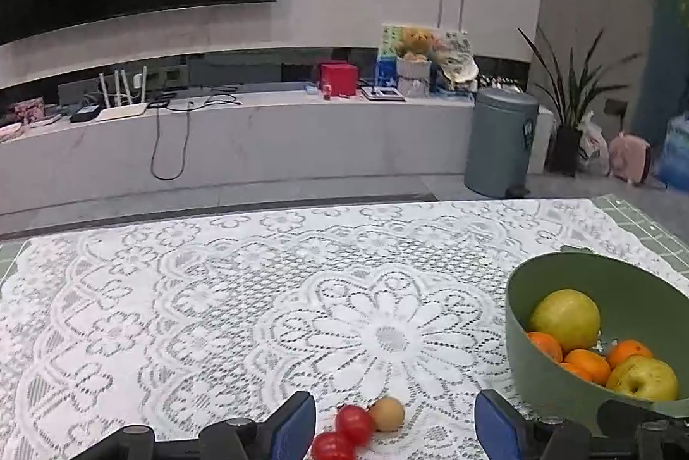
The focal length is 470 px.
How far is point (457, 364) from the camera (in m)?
0.414
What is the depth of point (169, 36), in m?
1.524
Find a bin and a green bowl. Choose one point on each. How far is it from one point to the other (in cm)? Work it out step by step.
Bin: at (503, 142), depth: about 168.9 cm
Green bowl: at (525, 372), depth: about 33.8 cm
Offset in the image plane: about 69.1 cm
Depth offset = 168.9 - 33.8 = 135.1 cm
Straight-line distance = sqrt(offset in the image plane^2 + depth offset^2) = sqrt(69.1^2 + 135.1^2) = 151.7 cm
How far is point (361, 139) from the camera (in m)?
1.763
